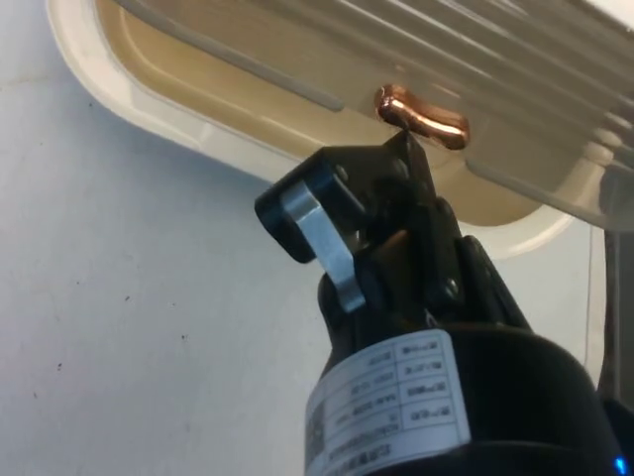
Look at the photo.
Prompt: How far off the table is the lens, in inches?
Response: Roughly 19.2 inches

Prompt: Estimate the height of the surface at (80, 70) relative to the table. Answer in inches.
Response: Roughly 5.7 inches

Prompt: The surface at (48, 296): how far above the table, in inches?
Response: Roughly 0.0 inches

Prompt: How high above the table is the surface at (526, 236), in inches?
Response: Roughly 5.9 inches

